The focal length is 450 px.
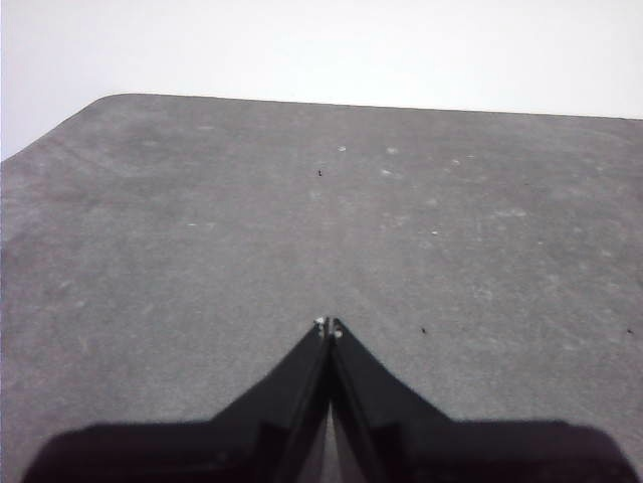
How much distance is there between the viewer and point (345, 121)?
0.674 m

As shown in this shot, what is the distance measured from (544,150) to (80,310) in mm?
571

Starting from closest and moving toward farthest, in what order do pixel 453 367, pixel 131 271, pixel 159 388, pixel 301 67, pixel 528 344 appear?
1. pixel 159 388
2. pixel 453 367
3. pixel 528 344
4. pixel 131 271
5. pixel 301 67

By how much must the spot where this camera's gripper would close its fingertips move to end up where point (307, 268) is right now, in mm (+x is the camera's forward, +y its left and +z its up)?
(227, 17, 6)

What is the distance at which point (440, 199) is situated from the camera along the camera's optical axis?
0.476m

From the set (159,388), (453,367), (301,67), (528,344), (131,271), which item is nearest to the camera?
(159,388)

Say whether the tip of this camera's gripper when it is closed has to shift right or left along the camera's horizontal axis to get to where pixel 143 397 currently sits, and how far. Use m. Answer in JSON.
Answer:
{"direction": "left", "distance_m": 0.102}

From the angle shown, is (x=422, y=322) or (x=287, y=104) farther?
(x=287, y=104)

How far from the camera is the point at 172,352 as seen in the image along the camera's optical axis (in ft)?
0.917

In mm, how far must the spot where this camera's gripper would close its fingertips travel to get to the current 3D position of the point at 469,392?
168

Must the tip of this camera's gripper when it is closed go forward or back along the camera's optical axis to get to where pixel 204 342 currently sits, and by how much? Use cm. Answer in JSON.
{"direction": "forward", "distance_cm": 15.5}

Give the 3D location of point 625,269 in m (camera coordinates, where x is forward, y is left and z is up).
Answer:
(0.386, -0.250, -0.023)

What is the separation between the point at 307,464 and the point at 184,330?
217mm

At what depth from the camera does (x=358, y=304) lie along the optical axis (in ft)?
1.072

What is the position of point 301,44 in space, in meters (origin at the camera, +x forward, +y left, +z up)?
(0.692, 0.041, 0.298)

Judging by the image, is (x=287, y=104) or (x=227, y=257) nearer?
(x=227, y=257)

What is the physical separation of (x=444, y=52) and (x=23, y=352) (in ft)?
2.171

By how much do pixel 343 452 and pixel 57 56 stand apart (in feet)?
2.592

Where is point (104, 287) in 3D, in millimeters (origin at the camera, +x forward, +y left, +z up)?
(328, 160, -32)

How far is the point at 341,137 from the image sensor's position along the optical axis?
2.018 feet

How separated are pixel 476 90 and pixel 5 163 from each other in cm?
65.1

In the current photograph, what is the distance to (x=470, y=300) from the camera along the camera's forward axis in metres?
0.339

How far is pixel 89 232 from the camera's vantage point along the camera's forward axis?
15.18 inches

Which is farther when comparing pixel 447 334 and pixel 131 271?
pixel 131 271

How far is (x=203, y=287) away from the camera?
33.3cm

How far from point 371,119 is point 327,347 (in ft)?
2.032

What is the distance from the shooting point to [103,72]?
2.317ft
